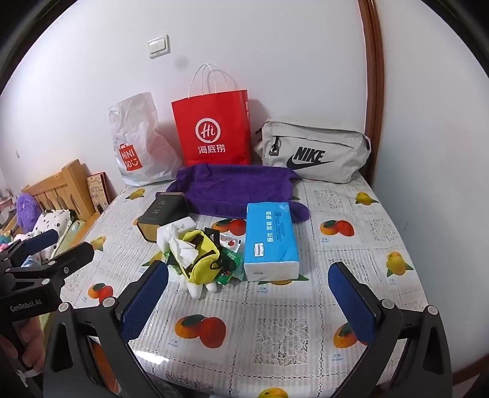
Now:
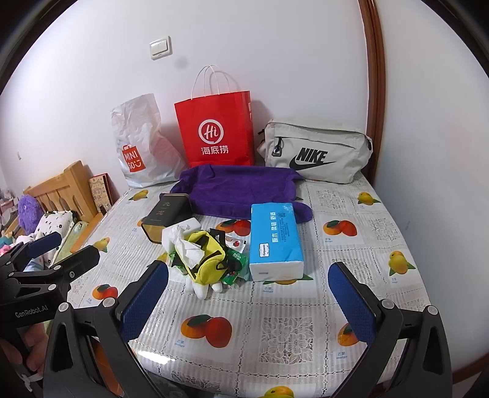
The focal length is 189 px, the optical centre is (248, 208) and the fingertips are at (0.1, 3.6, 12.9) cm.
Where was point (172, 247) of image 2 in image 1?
[167, 246]
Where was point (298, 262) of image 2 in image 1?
[294, 262]
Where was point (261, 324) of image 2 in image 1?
[255, 325]
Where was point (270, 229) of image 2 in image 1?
[265, 228]
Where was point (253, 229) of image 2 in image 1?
[248, 229]
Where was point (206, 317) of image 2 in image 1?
[200, 317]
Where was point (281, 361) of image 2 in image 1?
[275, 363]
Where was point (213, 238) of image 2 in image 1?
[208, 237]
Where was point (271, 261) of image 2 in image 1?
[266, 261]
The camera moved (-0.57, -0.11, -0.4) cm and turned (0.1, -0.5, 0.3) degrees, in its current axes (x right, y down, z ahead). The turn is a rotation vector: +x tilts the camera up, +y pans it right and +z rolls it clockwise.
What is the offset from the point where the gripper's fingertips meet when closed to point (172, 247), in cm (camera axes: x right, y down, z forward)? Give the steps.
In image 1: (167, 246)
Lens distortion: small
With the camera's turn undone = (167, 246) rotated by (-0.1, 0.5, -0.3) degrees = (169, 247)
Parallax in x = 169 - 172 = -3 px, too small to triangulate
Depth: about 34.3 cm
Right of the camera: about -14.9 cm
Down from the camera: about 7.6 cm
Offset = (right, down, depth) - fingertips = (-14.9, 7.6, 34.3) - (0.1, 3.6, 12.9) = (-15.0, 4.0, 21.4) cm
Would closing now pinch that exact spot? no
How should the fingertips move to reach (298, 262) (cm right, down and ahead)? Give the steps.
In image 1: (294, 262)
Lens distortion: small
With the camera's turn undone = (294, 262) rotated by (-0.1, 0.5, -0.3) degrees = (296, 262)
Parallax in x = 296 - 298 = -2 px, too small to triangulate
Depth: about 28.1 cm
Right of the camera: about 7.9 cm
Down from the camera: about 8.4 cm
Offset = (right, down, depth) - fingertips = (7.9, 8.4, 28.1) - (0.1, 3.6, 12.9) = (7.8, 4.8, 15.2) cm
Would closing now pinch that exact spot? no
